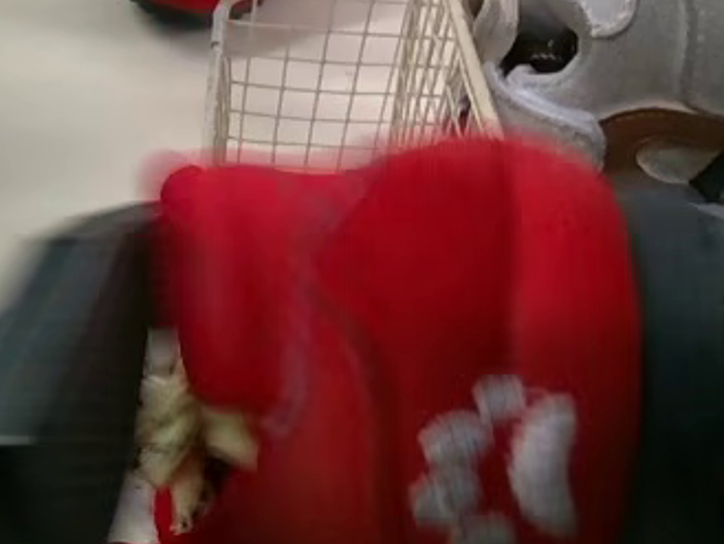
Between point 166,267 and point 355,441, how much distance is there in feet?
0.09

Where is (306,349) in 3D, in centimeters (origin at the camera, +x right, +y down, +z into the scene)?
(-0.5, 0.7, 8.4)

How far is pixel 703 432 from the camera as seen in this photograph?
0.245ft

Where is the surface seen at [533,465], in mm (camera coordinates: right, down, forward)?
(15, 16, 75)

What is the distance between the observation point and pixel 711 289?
77mm

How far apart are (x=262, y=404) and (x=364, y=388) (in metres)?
0.01

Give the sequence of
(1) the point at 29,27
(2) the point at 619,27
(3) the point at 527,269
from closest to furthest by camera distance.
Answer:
(3) the point at 527,269, (2) the point at 619,27, (1) the point at 29,27

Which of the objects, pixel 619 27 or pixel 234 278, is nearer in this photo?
pixel 234 278

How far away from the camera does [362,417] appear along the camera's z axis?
8.1 centimetres

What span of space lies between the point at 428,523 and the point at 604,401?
0.02 m

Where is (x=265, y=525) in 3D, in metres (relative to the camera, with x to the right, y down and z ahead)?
(-0.010, 0.025, 0.088)

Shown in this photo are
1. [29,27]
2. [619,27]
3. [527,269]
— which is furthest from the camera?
[29,27]

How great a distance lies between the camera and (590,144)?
0.648 feet

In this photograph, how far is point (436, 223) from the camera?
3.19 inches

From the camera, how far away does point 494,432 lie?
76 mm

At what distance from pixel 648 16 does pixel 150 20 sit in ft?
1.03

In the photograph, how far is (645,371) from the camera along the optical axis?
0.246 feet

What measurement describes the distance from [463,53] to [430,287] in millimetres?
137

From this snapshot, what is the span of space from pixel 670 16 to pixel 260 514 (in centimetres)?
14.0

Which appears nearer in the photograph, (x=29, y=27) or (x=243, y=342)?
(x=243, y=342)

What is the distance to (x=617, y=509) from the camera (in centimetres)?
7.7

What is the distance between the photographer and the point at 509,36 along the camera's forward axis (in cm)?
20.4
